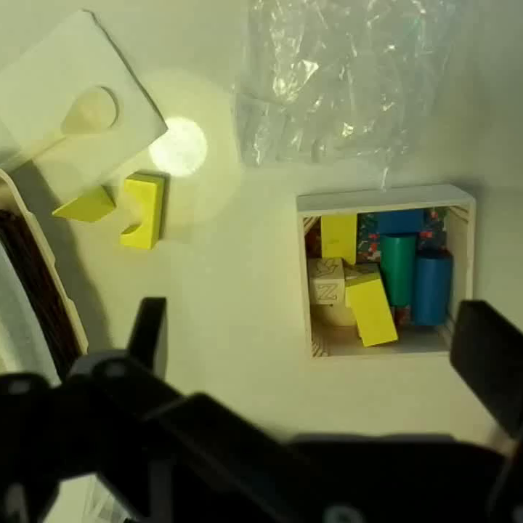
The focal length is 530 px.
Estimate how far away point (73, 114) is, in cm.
47.1
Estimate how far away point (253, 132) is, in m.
0.46
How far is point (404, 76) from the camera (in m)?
0.42
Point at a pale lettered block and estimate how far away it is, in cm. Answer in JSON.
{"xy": [327, 283], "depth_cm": 45.3}
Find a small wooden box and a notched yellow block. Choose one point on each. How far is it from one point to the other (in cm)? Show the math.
Small wooden box: at (386, 200), depth: about 42.5 cm
Notched yellow block: at (148, 211), depth: about 46.3 cm
Difference across the image: about 19.4 cm
Depth difference = 46.3 - 42.5 = 3.8 cm
Straight-line distance = sqrt(difference across the image^2 + depth difference^2) = sqrt(19.4^2 + 3.8^2) = 19.8 cm
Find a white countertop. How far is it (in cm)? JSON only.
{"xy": [223, 290], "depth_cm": 50.8}
